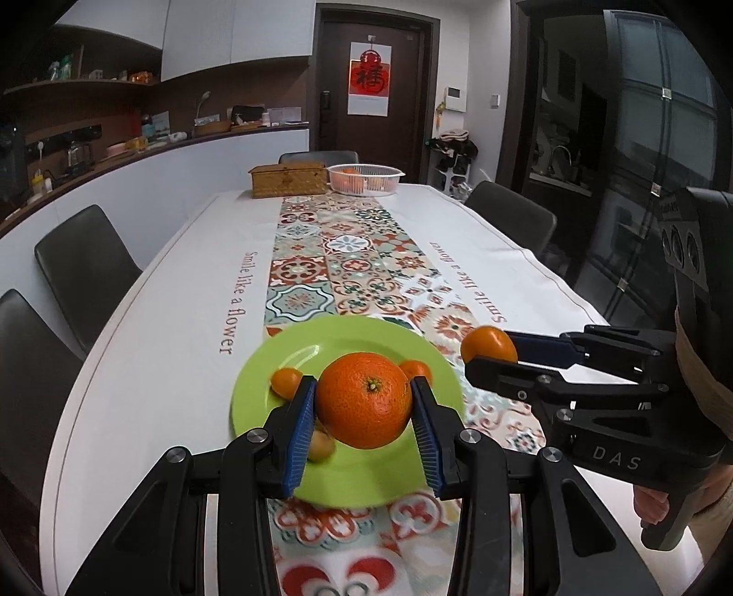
From the lens, the green plate is about 0.19 m away.
The width across the mandarin near column 362, row 392 works out to 0.04 m.
Of the two, the tiled floral runner and the mandarin near column 362, row 392, the one nearest the camera is the mandarin.
